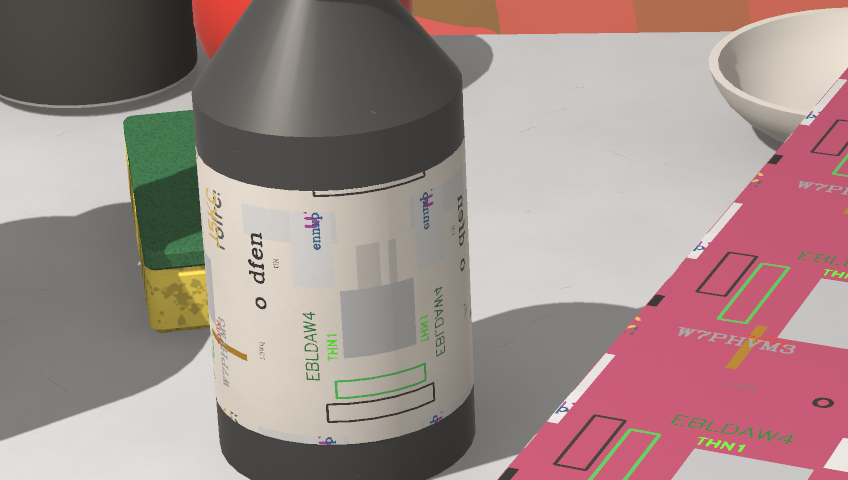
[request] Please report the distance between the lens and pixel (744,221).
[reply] 72.9 cm.
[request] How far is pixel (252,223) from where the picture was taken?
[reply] 70.1 cm.
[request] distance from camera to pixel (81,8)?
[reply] 94.5 cm.
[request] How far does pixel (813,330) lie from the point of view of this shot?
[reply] 67.2 cm.
